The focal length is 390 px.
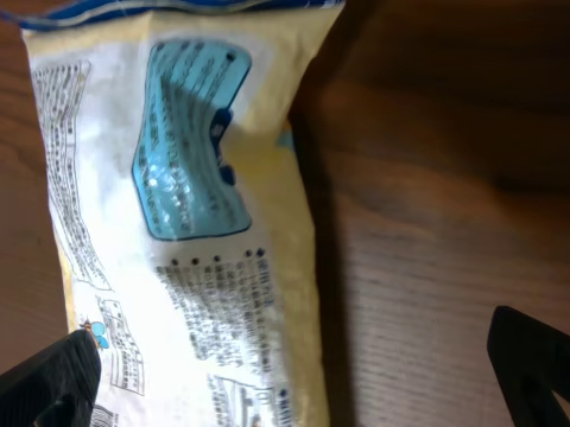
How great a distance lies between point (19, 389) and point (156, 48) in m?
0.09

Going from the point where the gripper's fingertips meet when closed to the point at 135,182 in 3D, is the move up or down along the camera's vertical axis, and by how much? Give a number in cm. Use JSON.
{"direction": "up", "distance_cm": 4.3}

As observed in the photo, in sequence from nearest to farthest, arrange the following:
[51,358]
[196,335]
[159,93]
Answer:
1. [51,358]
2. [159,93]
3. [196,335]

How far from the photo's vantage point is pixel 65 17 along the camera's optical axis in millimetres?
136

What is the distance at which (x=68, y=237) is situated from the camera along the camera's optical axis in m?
0.14

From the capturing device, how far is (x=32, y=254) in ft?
0.68

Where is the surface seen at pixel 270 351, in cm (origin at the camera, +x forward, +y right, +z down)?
(11.6, -0.4, 4.2)

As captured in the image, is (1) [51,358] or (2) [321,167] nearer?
(1) [51,358]

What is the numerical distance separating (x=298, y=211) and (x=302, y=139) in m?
0.03

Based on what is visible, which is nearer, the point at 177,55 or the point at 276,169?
the point at 177,55

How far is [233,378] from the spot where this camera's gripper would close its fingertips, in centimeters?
3.9

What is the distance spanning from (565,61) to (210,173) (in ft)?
0.37

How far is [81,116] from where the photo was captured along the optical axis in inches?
4.75

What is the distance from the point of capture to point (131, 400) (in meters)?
0.15

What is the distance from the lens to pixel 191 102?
10.9 centimetres

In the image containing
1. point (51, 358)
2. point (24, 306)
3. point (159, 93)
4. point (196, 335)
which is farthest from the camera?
point (24, 306)

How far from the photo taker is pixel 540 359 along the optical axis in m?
0.08

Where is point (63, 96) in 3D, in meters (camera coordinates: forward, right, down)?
(0.126, -0.074, -0.039)

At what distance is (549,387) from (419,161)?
0.08m

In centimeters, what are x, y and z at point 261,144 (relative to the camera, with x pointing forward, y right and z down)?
(12.6, -0.8, -2.3)

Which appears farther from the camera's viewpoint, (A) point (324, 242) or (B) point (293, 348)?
(A) point (324, 242)

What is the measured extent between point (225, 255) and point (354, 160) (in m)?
0.06

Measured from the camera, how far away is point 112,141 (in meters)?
0.11

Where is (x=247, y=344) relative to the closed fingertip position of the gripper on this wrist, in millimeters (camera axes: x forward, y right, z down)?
(22, -10, 5)

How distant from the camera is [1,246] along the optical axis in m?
0.21

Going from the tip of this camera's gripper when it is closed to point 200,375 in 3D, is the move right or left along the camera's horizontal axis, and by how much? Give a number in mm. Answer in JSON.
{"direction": "left", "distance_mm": 28}

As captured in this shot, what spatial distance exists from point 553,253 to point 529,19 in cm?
7.4
